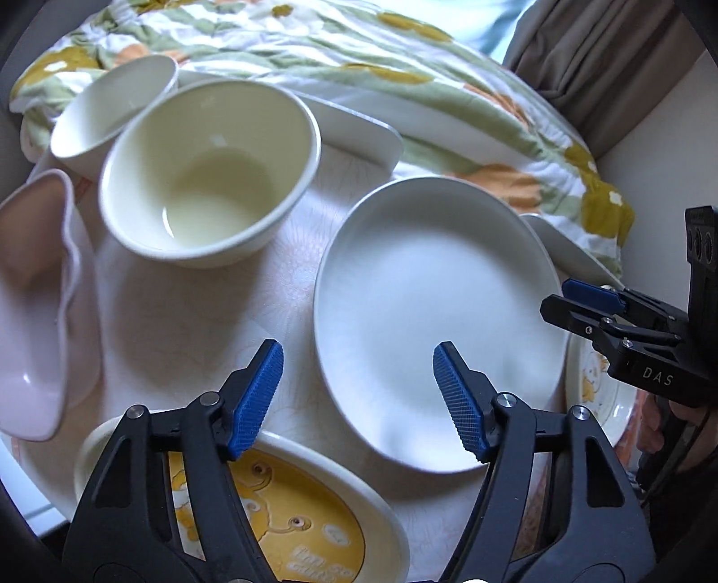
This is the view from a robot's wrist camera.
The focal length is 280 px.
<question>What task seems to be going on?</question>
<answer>Handling or arranging dishes</answer>
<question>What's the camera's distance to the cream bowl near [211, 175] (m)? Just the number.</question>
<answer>0.149</answer>
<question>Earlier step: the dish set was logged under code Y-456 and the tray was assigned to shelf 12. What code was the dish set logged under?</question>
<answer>The dish set was logged under code Y-456.</answer>
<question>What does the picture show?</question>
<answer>Black grippers with blue pads are held over a table with plates, bowls and a pink dish, with a floral fabric behind it.</answer>
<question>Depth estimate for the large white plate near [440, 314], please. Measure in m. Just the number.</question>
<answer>0.170</answer>
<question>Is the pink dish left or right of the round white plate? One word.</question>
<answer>Left</answer>
